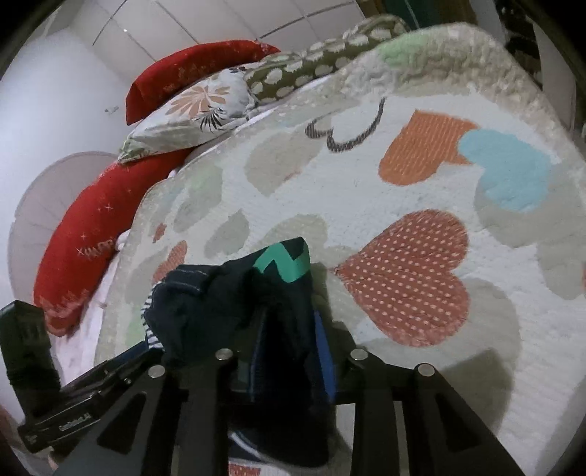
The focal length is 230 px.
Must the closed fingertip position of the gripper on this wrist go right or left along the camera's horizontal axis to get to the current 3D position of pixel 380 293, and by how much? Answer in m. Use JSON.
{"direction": "right", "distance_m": 0.056}

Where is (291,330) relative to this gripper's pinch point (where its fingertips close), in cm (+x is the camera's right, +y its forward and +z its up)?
(0.0, -1.9, -0.3)

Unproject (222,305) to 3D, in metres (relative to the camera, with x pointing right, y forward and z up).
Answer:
(-0.037, 0.121, -0.030)

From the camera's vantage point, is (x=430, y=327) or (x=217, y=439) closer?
(x=217, y=439)

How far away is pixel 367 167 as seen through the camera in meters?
0.186

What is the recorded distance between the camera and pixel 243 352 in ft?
0.264

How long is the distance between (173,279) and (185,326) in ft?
0.142

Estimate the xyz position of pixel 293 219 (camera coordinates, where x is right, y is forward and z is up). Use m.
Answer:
(0.004, 0.203, 0.030)

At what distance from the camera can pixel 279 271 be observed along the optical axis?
13.0 centimetres

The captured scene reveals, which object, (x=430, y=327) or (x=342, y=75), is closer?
(x=430, y=327)

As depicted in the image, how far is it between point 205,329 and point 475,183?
0.204 metres

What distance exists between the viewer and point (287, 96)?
41.4cm

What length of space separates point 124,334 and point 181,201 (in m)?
0.261

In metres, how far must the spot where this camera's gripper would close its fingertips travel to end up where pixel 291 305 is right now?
0.014

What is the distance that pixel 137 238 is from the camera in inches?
17.27

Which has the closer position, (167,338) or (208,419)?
(208,419)

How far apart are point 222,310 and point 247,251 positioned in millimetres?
101

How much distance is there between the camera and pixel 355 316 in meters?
0.132

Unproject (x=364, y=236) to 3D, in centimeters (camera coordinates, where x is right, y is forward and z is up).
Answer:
(5.4, 15.5, 1.1)

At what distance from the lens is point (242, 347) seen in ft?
0.275

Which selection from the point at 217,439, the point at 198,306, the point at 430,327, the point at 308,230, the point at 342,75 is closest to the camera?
the point at 217,439

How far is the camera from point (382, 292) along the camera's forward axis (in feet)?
0.426

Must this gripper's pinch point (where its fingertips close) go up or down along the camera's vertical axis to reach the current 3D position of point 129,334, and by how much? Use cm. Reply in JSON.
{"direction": "down", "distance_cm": 9.5}

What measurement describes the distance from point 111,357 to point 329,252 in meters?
0.420

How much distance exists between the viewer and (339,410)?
0.106 metres

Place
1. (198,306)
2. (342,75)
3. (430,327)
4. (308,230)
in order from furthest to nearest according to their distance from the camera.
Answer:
(342,75), (308,230), (198,306), (430,327)

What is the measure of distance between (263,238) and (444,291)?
0.159 meters
